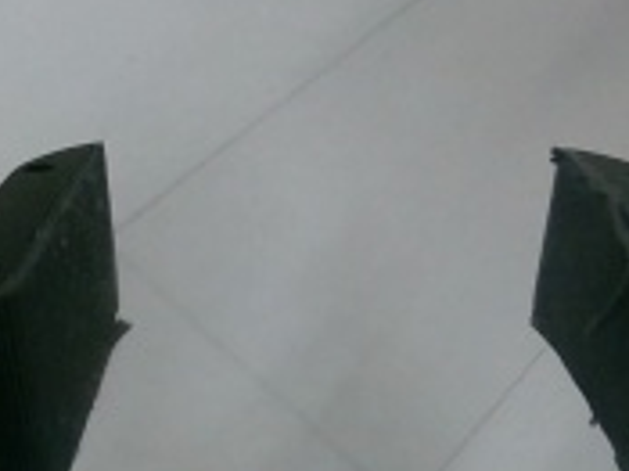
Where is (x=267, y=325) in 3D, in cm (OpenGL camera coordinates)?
(-1.1, -2.0, -17.1)

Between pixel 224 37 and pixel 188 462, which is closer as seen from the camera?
pixel 188 462

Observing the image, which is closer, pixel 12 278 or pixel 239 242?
pixel 12 278

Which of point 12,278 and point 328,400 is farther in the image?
point 328,400

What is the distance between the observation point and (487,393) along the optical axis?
0.535 feet

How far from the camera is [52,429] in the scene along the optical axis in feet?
0.28

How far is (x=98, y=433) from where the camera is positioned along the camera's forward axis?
15.5 centimetres

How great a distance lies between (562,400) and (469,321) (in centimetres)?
2.5

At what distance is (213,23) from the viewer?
226 mm

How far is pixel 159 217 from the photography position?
0.19m

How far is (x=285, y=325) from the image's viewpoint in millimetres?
171

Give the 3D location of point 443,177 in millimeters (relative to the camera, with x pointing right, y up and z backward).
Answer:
(32, 14, -196)

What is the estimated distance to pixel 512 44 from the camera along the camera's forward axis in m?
0.22

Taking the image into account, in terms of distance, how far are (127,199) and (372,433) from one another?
82 mm

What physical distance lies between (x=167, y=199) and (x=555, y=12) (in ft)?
0.41

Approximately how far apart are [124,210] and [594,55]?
13.5 centimetres

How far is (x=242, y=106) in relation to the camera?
0.21 metres

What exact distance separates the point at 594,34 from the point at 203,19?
0.11 m

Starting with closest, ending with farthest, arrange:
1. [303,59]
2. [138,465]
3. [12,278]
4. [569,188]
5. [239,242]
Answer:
[12,278] < [569,188] < [138,465] < [239,242] < [303,59]

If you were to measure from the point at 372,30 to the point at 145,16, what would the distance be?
0.07 meters

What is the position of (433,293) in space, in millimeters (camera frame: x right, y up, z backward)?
(26, -13, -176)

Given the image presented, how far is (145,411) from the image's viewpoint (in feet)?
0.52

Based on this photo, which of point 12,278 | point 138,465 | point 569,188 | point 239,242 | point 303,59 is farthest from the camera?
point 303,59
